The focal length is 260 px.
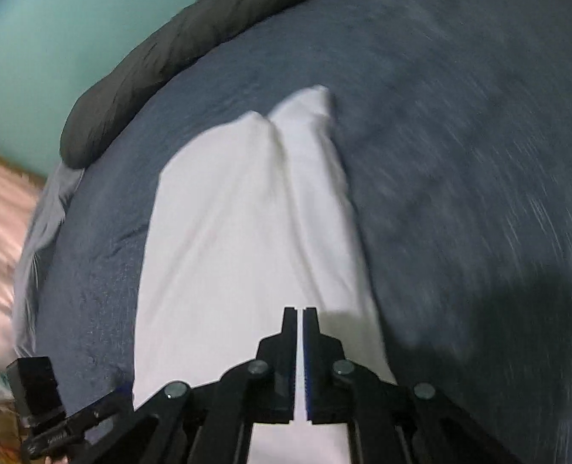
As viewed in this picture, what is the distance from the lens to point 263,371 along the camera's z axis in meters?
0.073

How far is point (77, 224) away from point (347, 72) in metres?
0.859

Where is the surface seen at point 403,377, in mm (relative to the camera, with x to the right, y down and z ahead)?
(61, 76, 113)

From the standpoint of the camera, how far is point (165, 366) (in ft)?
0.616

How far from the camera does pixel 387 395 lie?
6.3 centimetres

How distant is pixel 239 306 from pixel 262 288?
0.070 ft

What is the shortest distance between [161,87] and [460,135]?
2.724 ft

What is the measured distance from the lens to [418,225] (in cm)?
14.4

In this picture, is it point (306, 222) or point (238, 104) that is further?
point (238, 104)

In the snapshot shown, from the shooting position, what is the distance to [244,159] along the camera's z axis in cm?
23.1

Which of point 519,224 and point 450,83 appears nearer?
point 519,224

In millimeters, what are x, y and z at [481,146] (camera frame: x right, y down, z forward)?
(133, -63, 138)

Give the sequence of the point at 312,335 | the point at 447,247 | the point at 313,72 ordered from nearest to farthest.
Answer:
the point at 312,335
the point at 447,247
the point at 313,72

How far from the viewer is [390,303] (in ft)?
0.445

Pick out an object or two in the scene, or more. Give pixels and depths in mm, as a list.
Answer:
- dark rolled duvet (172, 54): 584 mm
- white strip (249, 233): 191 mm

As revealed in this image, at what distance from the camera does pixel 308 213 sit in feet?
0.573

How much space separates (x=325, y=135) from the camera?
20.4 cm

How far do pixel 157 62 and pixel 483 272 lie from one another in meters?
0.876
